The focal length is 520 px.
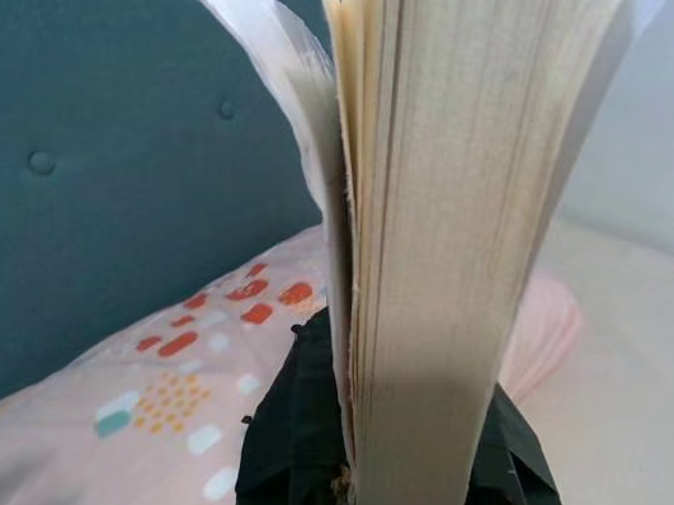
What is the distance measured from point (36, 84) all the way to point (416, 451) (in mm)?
486

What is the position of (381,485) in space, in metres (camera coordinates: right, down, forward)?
(0.005, 0.029, 0.063)

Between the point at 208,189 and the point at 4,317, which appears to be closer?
the point at 4,317

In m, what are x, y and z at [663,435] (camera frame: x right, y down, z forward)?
(0.307, 0.173, 0.496)

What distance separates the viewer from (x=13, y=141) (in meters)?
0.436

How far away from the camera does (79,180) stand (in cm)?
48.8

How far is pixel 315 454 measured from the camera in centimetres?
6.5

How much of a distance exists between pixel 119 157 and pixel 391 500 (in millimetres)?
514

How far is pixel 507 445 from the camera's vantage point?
0.070 m

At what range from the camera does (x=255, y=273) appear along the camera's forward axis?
533 millimetres

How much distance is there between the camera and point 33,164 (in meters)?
0.453

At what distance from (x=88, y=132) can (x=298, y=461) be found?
0.493 metres

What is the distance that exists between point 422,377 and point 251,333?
38.8 cm

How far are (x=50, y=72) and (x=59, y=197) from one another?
0.367 ft

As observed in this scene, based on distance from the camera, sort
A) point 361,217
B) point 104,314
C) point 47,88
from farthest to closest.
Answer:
point 104,314
point 47,88
point 361,217

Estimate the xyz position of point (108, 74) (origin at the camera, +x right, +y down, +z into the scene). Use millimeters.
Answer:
(-212, -165, 473)

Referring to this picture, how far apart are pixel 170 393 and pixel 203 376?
0.027 meters

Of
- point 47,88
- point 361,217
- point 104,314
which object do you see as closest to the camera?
point 361,217

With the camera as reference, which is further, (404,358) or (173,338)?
(173,338)

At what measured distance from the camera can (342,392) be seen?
0.065 m

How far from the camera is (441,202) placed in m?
0.055

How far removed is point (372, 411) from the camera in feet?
0.201

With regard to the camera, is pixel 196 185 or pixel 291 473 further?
pixel 196 185
